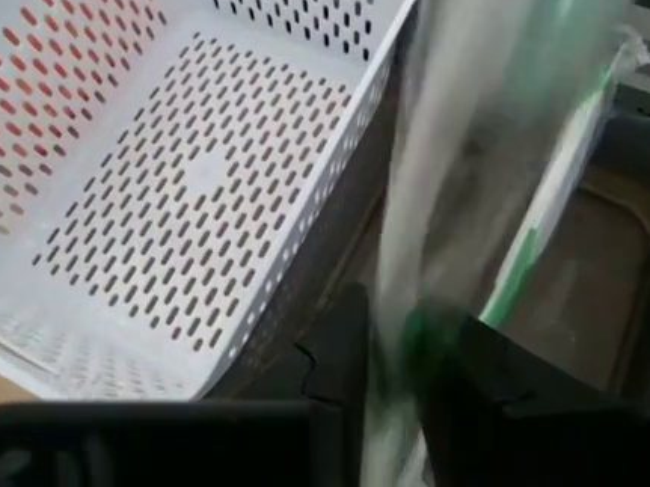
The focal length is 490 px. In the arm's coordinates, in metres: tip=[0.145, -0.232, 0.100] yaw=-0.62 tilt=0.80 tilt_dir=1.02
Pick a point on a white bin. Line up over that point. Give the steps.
White bin: pixel (110, 122)
Where the gripper would land: (376, 370)
Offset right in the image ~ -0.131 m
Offset up in the image ~ 0.118 m
Image right, in the arm's axes = (cos(yaw), sin(yaw)) = (cos(-0.62), sin(-0.62)) = (0.814, -0.581)
Image up, in the arm's axes = (-sin(yaw), cos(yaw)) = (0.581, 0.814)
Move = offset right * image right + offset up * image up = -0.131 * (0.814, -0.581) + 0.118 * (0.581, 0.814) = (-0.038, 0.172) m
New position = tip + move = (0.145, -0.232) + (-0.038, 0.172) = (0.107, -0.060) m
Length of the move = sqrt((-0.038)**2 + 0.172**2) = 0.176 m
Lined up before moving (within 0.02 m)? 0.176 >= 0.02, so no
